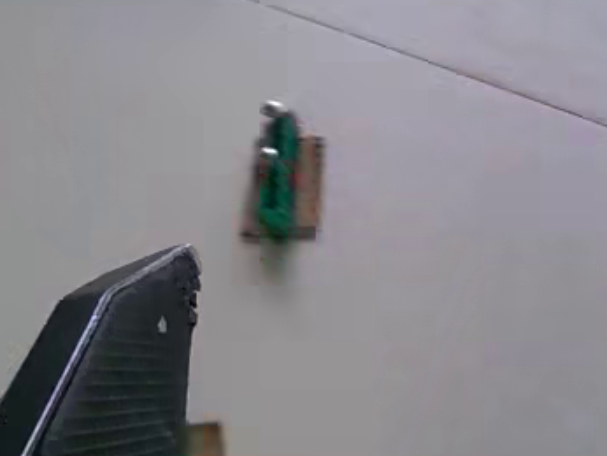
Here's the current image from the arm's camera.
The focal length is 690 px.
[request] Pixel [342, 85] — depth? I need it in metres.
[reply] 0.280 m.
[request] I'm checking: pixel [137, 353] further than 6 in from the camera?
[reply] No
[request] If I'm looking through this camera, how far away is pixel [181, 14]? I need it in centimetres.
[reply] 31.4 cm, roughly.
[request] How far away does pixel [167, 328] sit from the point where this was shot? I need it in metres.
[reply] I'd say 0.096 m.
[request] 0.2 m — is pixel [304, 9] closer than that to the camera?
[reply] No
